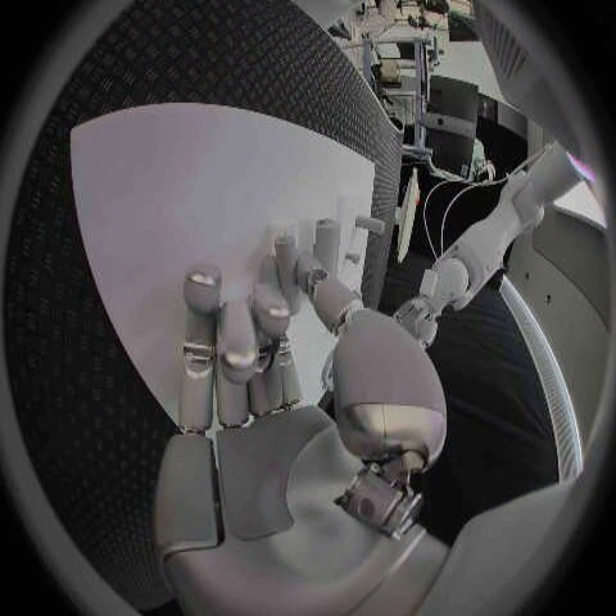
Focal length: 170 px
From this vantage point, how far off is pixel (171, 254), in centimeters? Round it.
7 centimeters
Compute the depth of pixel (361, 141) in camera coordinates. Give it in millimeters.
214 millimeters
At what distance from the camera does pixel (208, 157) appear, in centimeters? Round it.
7 centimeters
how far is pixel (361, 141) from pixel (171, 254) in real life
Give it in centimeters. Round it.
28 centimeters
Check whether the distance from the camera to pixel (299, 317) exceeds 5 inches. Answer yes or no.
yes
